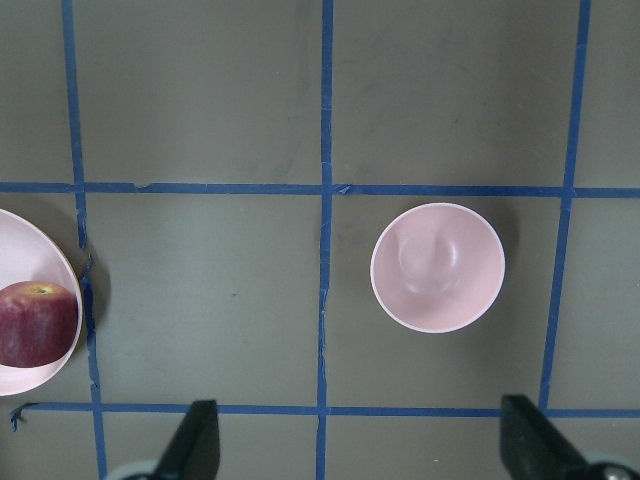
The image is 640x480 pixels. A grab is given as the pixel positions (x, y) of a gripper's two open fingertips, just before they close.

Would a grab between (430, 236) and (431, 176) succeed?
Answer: Yes

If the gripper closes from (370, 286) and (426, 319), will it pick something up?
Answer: No

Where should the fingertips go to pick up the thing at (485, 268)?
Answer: [[440, 253], [486, 198]]

